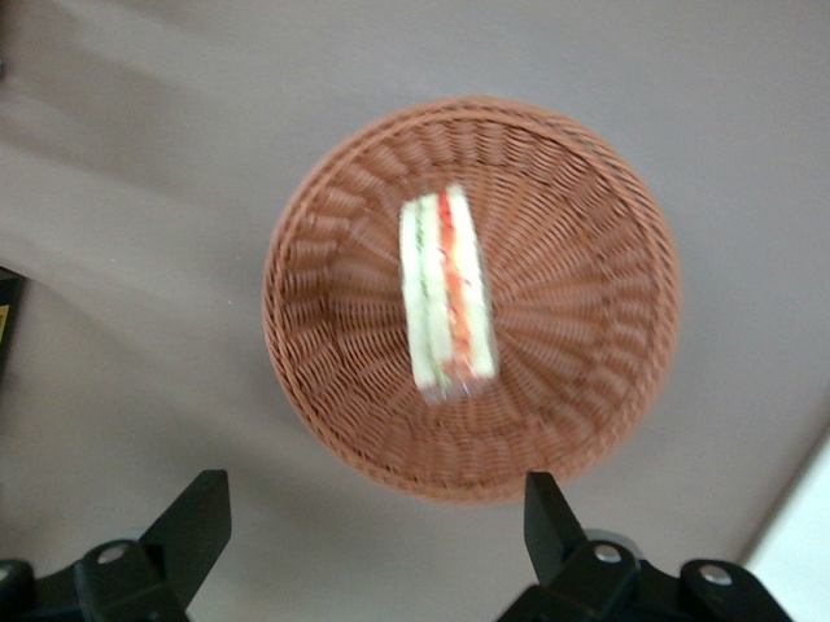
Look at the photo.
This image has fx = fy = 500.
Query: Keeping the basket at (326, 376) still, would the gripper need to go left to be in line with it? Reply YES or NO.
Result: YES
Query: With the sandwich at (445, 290) held still, would the gripper need to move right to line up with it? Reply YES or NO.
Result: YES
